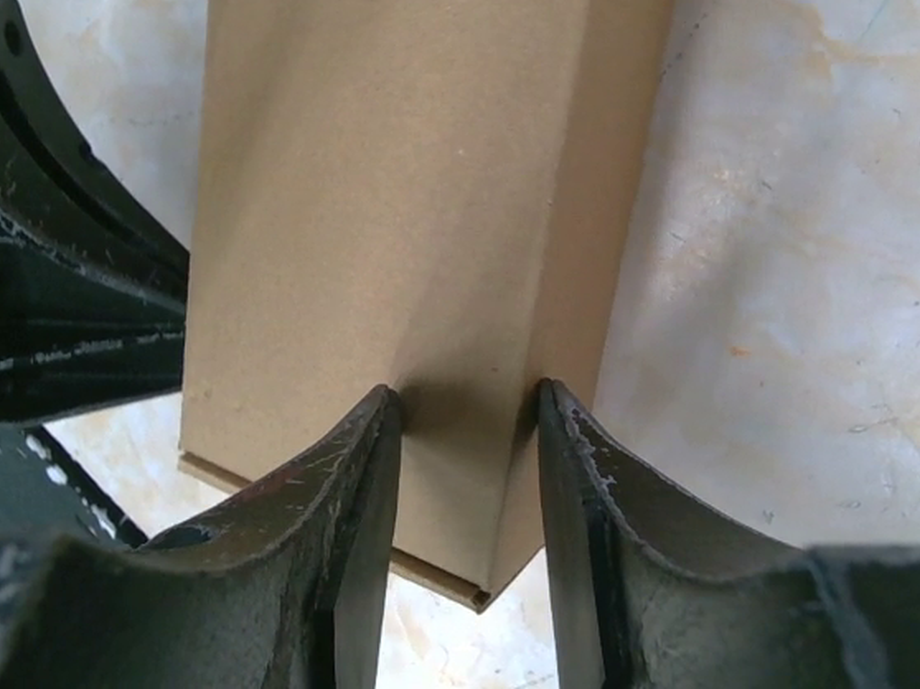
Query: What lateral correction lines the TCP up with the cardboard at column 437, row 28?
Result: 5 millimetres left
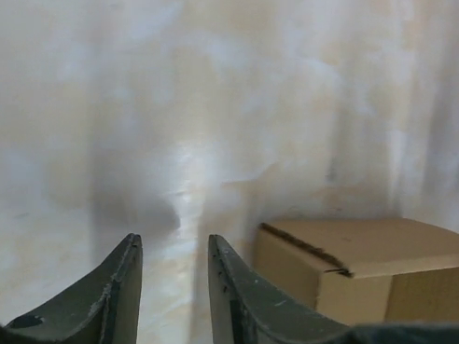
Query: What lateral correction lines the TCP up with the lid at column 378, row 247?
[1] 79 millimetres left
[2] 79 millimetres right
Result: [2]
